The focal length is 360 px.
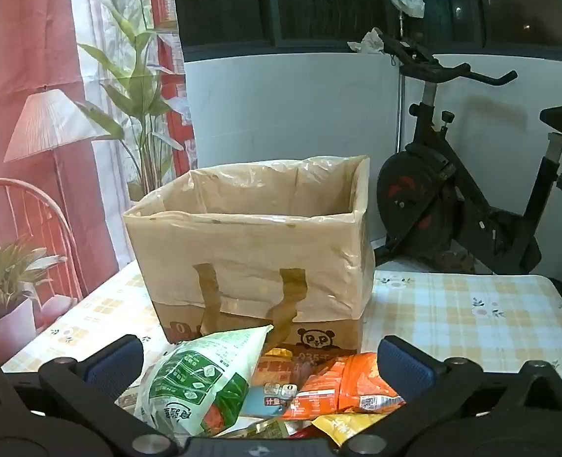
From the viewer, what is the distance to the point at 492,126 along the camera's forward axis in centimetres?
135.4

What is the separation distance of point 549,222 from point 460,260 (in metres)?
0.483

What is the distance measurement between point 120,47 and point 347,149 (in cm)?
116.5

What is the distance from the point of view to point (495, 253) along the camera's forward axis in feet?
3.978

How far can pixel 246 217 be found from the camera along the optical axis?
392 mm

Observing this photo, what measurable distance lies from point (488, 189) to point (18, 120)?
1.673 meters

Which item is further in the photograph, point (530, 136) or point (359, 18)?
point (359, 18)

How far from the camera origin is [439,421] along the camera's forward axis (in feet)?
0.196

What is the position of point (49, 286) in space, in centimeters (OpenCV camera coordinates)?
(-46.8, 11.2, 63.2)

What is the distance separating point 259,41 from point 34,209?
126.7cm

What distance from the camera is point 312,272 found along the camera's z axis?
15.65 inches

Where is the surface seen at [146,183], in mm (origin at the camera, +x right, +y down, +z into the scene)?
(-344, -118, 900)

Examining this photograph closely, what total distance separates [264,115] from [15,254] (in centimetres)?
111.6

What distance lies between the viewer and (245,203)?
59.6 centimetres

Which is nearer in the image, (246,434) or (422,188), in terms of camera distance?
(246,434)

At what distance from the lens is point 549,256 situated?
1173 mm

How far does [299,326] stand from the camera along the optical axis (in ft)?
1.449

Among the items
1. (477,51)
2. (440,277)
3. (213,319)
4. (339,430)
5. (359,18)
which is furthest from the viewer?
(359,18)

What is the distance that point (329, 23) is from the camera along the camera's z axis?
5.309 feet

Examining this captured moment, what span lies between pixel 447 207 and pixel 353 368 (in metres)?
1.221

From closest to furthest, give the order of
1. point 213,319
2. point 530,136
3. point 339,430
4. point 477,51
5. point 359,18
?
point 339,430, point 213,319, point 530,136, point 477,51, point 359,18

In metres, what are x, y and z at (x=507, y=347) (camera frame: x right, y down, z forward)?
(0.336, 0.167, 0.446)

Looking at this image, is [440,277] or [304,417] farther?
[440,277]
